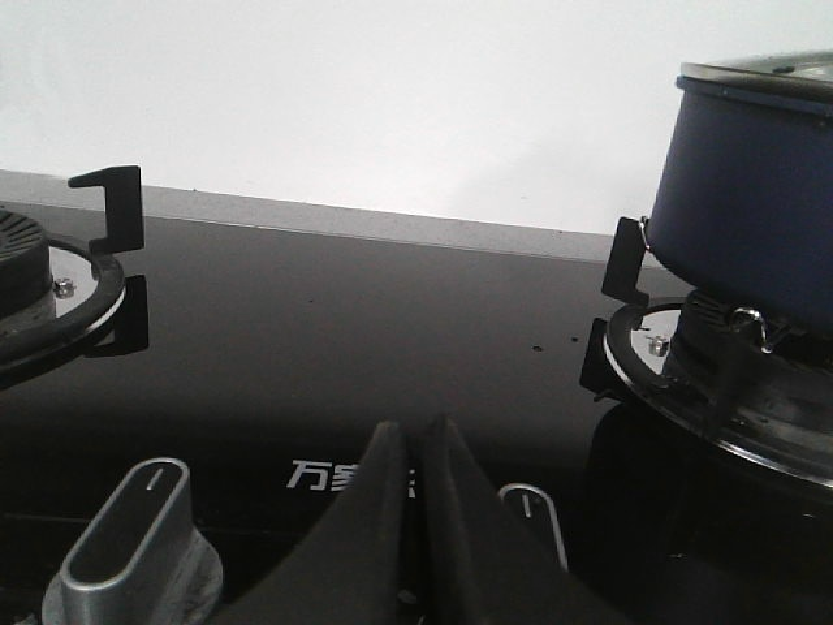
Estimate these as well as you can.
how far is the pot seen at <755, 195> off the gripper line vertically in the hand cam
0.016 metres up
sideways offset the pot seen at <755, 195> vs gripper
A: 0.135 metres to the right B: 0.135 metres to the left
A
Project the fingertip-to-pot seen at <755, 195> vector onto the approach axis: how long is it?
A: 0.254 metres B: 0.152 metres
B
